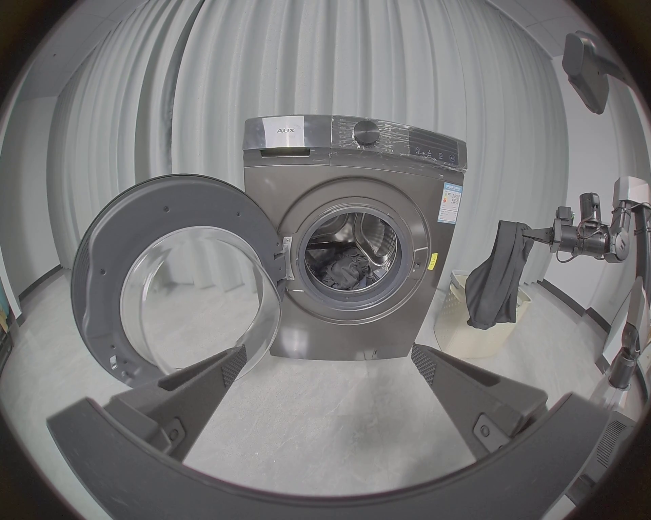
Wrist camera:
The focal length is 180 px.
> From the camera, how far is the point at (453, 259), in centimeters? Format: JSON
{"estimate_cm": 107.4}
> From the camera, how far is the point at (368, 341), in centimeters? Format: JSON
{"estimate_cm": 61.9}
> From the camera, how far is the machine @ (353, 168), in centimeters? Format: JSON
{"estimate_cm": 38.7}
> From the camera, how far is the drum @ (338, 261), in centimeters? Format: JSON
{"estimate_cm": 67.5}
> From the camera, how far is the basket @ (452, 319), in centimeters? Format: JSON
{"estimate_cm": 66.0}
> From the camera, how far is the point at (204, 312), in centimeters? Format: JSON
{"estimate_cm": 85.3}
